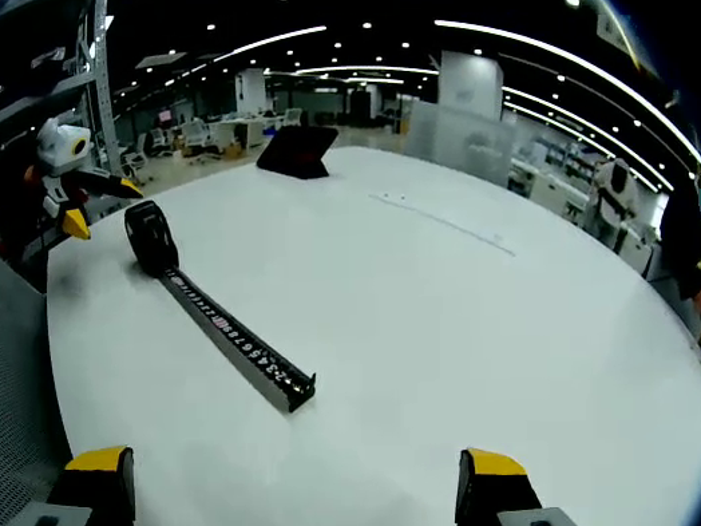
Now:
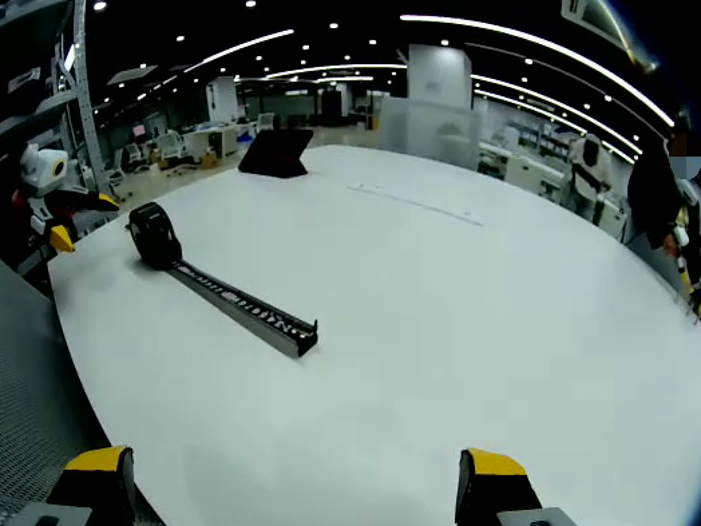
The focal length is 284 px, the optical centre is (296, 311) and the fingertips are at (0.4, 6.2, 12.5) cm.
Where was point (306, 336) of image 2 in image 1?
[301, 390]
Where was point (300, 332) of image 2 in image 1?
[294, 383]
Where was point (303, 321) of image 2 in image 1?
[299, 371]
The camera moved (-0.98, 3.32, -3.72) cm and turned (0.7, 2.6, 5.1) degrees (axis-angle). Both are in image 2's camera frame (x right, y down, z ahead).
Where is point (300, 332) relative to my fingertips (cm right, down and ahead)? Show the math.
Same point in image 1: (294, 383)
Lens distortion: small
Without the rotation = (294, 383) rotated by (-0.7, -2.6, -5.1) degrees = (288, 387)
Disparity in y = 387 - 332 = 55 px
Pixels from centre = 387 - 311 = 76 px
Depth = (focal length * move down - pixels from centre * move ahead) / disparity = (284 * 3.32 - 76 * (-3.72)) / 55 = (942.88 - (-282.72)) / 55 = 1225.6 / 55 = 22.3 cm
Right of the camera = (x - centre x) * depth / focal length = (300 - 296) * 22.3 / 284 = 0.3 cm
Down from the camera = (y - centre y) * depth / focal length = (332 - 311) * 22.3 / 284 = 1.6 cm
From the fingertips = (right, down, depth) - fingertips = (0.3, 1.6, 22.3) - (0.4, 6.2, 12.5) = (-0.1, -4.6, 9.8) cm
Would the fingertips close on that exact spot? no
